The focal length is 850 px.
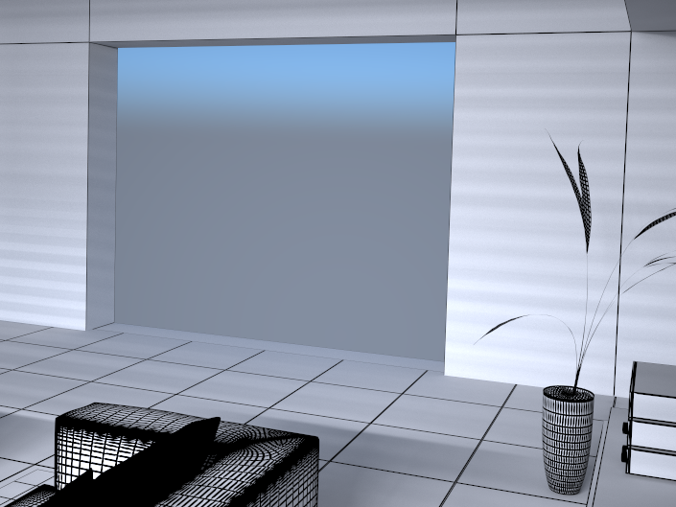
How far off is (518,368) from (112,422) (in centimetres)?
321

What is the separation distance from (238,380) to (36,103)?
9.48 feet

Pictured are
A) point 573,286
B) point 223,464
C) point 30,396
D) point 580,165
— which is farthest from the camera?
point 573,286

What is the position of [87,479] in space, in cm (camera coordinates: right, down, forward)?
(-60, 54, 206)

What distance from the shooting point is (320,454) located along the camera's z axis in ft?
13.6

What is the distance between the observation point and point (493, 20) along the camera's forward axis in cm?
525

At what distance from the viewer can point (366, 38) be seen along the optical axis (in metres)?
5.67

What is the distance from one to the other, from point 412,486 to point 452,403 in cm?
129

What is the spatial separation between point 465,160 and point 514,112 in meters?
0.43

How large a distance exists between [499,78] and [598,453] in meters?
2.84

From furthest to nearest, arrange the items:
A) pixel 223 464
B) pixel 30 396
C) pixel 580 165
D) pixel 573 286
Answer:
pixel 573 286 > pixel 30 396 > pixel 580 165 > pixel 223 464

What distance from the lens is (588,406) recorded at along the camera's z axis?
365cm

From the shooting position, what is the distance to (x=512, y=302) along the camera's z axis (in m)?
5.41

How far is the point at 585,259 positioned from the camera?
522 cm

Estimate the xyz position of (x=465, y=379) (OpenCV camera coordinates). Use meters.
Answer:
(0.83, 0.81, 5.55)

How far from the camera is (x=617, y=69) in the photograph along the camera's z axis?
5029 millimetres

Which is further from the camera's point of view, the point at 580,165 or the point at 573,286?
the point at 573,286

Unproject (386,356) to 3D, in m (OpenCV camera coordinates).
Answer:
(0.35, 0.73, 6.11)

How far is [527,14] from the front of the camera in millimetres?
5174

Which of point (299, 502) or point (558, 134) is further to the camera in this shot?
point (558, 134)

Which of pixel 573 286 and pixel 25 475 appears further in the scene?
pixel 573 286

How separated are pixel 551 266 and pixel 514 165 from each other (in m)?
0.68

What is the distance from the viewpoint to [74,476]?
2879mm
